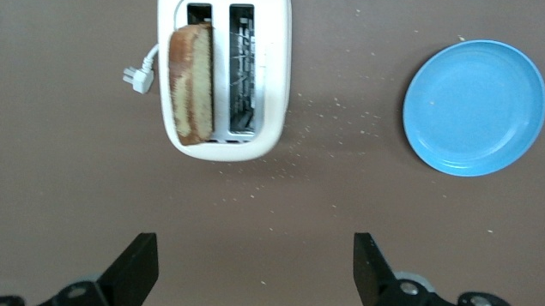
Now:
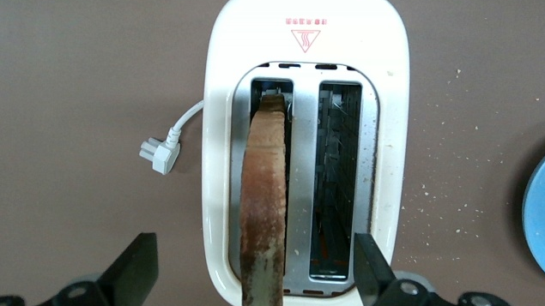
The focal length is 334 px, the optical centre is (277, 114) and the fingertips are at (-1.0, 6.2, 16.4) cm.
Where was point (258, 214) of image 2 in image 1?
[175, 59]
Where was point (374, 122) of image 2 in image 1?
[262, 29]
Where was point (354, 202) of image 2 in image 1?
[254, 82]
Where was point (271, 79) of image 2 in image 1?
[199, 4]
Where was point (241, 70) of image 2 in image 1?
out of view
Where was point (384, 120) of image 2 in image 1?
[267, 27]
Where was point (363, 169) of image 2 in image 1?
[258, 60]
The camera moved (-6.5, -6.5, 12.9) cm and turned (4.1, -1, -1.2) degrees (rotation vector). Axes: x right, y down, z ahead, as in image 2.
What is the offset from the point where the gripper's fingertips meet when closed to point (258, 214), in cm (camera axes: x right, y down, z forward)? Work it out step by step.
In image 1: (175, 59)
Lens distortion: small
Corrected for the turn = (175, 59) rotated by (-4.1, 1, 1.2) degrees = (183, 81)
Parallax in y = 81 - 214 = -133 px
Pixels from centre = 81 - 114 = -33 px
Depth = (focal length × move down - pixels from centre × move ahead) / parallax = (334 × (-6.5) - (-33) × 12.9) / (-133) = (-2171 - (-425.7)) / (-133) = -1745.3 / (-133) = 13.1 cm
Right of the camera = (x - centre x) × depth / focal length = (258 - 277) × 13.1 / 334 = -0.7 cm
Down from the camera = (y - centre y) × depth / focal length = (214 - 114) × 13.1 / 334 = 3.9 cm
From the fingertips = (right, down, depth) - fingertips = (-0.7, 3.9, 13.1) - (-1.0, 6.2, 16.4) = (0.3, -2.3, -3.3) cm
Would the fingertips close on that exact spot? no
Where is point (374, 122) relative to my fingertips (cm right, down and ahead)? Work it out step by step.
In image 1: (262, 29)
Lens distortion: small
Corrected for the turn = (262, 29) rotated by (-4.1, 1, 1.2) degrees = (270, 54)
Parallax in x = 270 - 374 = -104 px
Pixels from centre = 270 - 277 = -7 px
Depth = (focal length × move right - pixels from centre × move ahead) / parallax = (334 × (-6.5) - (-7) × 12.9) / (-104) = (-2171 - (-90.3)) / (-104) = -2080.7 / (-104) = 20.0 cm
Right of the camera = (x - centre x) × depth / focal length = (374 - 277) × 20.0 / 334 = 5.8 cm
Down from the camera = (y - centre y) × depth / focal length = (122 - 114) × 20.0 / 334 = 0.5 cm
From the fingertips = (right, down, depth) - fingertips = (5.8, 0.5, 20.0) - (-1.0, 6.2, 16.4) = (6.8, -5.7, 3.6) cm
Would the fingertips close on that exact spot? no
